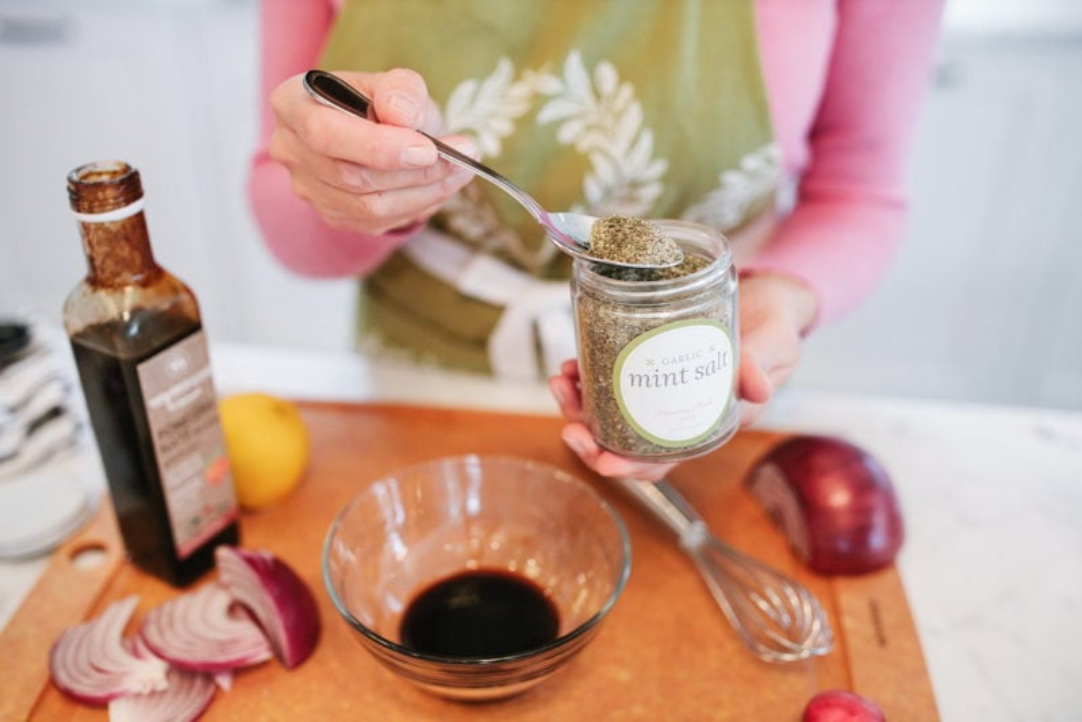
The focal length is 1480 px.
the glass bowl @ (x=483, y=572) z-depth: 27.6 inches.
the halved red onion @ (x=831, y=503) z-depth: 28.7 inches.
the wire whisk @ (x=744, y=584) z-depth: 28.4 inches.
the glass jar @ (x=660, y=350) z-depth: 23.5 inches.
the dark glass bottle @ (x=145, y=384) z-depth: 26.4 inches.
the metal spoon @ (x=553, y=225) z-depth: 24.7 inches.
